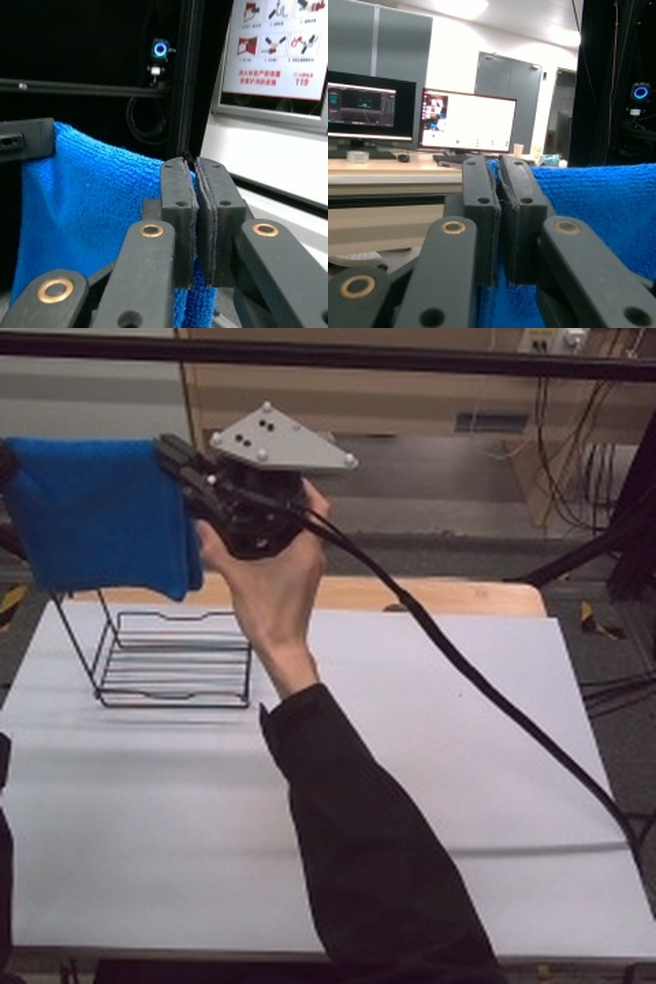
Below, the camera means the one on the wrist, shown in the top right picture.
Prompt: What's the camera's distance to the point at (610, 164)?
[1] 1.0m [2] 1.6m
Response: 2

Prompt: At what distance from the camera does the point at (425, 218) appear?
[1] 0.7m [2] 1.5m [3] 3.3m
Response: 2

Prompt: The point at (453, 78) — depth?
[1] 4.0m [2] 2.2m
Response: 1

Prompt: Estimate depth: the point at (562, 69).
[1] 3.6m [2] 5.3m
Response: 2

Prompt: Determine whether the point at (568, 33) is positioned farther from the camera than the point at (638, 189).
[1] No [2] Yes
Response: 2

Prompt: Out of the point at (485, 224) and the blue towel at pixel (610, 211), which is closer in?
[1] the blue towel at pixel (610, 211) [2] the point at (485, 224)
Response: 2

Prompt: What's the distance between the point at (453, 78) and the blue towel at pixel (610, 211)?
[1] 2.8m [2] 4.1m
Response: 2

